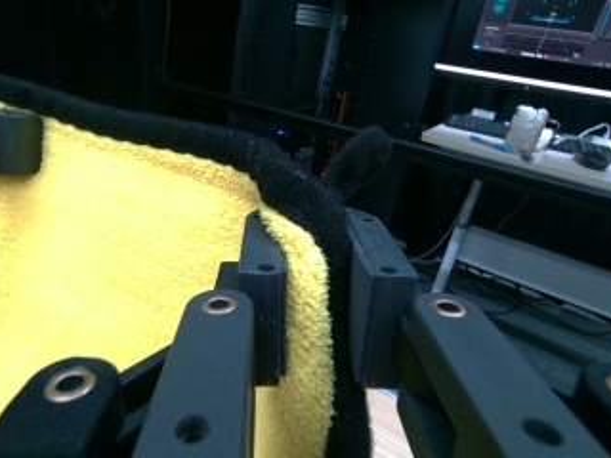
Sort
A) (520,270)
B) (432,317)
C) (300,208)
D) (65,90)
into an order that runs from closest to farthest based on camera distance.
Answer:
1. (432,317)
2. (300,208)
3. (65,90)
4. (520,270)

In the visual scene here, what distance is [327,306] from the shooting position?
85mm

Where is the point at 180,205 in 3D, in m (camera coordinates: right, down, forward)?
(-0.037, -0.007, 0.121)

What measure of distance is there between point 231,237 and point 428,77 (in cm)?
136.5

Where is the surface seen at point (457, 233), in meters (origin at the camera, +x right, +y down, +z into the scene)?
(0.533, 0.017, 1.508)

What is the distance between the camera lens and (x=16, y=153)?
14.2cm

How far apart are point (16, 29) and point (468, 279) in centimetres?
189.9

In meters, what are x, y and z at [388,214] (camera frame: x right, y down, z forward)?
(0.296, -0.052, 1.524)

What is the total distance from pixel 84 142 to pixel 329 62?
1844 millimetres

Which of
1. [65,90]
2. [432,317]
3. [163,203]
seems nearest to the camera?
[432,317]

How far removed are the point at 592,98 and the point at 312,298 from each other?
58.35 inches

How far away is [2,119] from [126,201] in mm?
54

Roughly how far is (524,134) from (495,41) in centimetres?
42.1

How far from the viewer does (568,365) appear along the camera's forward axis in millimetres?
1510

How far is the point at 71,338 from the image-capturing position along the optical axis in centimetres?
13.5

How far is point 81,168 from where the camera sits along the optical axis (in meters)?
0.146

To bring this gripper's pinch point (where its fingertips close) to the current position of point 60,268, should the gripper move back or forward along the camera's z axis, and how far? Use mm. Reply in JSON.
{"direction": "forward", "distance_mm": 33}

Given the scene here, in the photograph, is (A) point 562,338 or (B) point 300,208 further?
(A) point 562,338

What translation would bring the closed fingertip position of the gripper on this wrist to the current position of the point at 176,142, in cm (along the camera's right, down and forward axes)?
(-3.8, -3.2, 0.6)

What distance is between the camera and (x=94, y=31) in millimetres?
1213

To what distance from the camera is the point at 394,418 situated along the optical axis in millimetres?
424

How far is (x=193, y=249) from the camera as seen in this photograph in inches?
4.62

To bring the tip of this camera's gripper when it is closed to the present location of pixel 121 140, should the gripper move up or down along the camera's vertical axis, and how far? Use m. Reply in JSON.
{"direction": "up", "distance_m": 0.036}

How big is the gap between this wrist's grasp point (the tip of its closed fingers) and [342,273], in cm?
2.7

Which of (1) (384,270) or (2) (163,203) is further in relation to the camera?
(2) (163,203)

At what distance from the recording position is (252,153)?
0.099 meters

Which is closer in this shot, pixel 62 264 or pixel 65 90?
pixel 62 264
